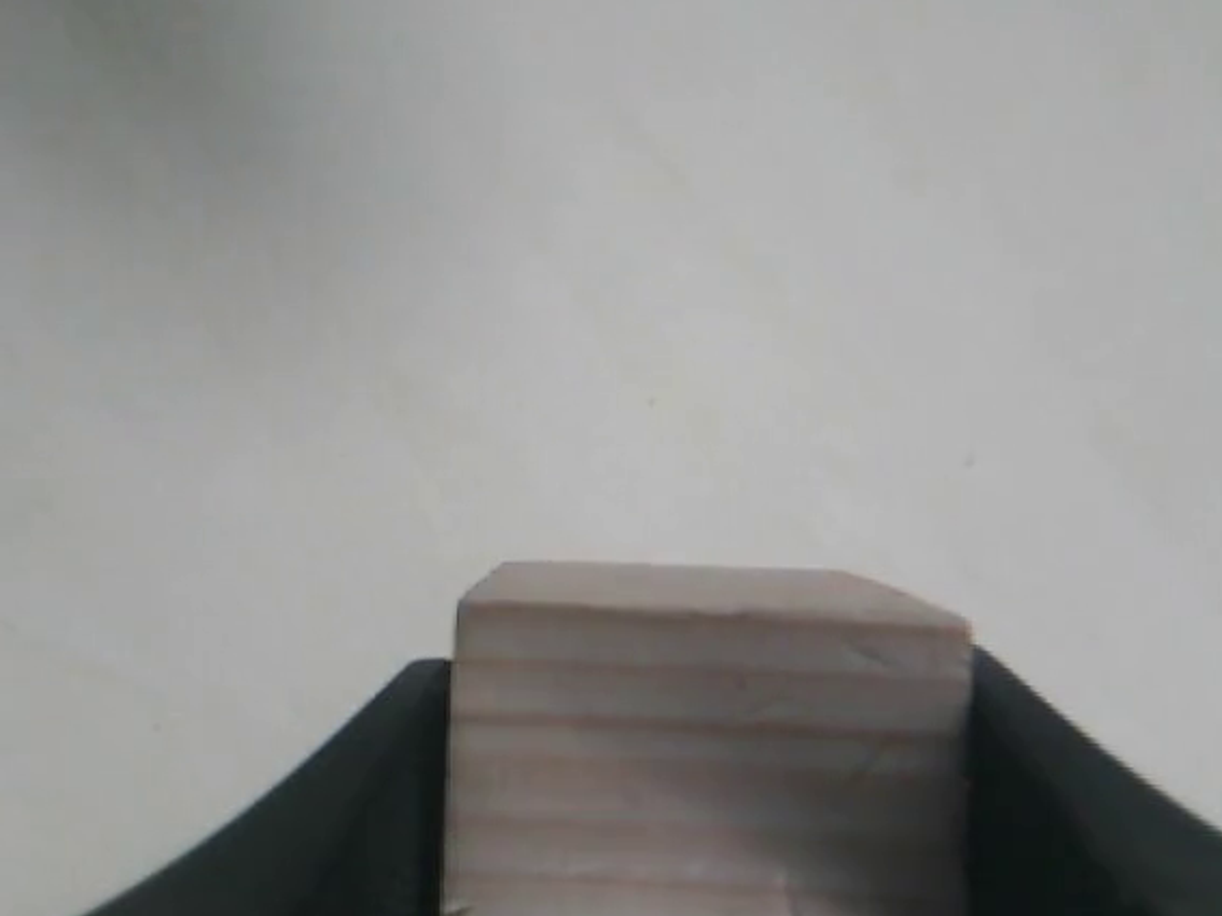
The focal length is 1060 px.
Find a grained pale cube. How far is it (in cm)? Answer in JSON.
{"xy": [707, 759], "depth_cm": 9.6}
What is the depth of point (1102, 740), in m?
0.26
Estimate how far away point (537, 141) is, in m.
0.23
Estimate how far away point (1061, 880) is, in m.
0.08
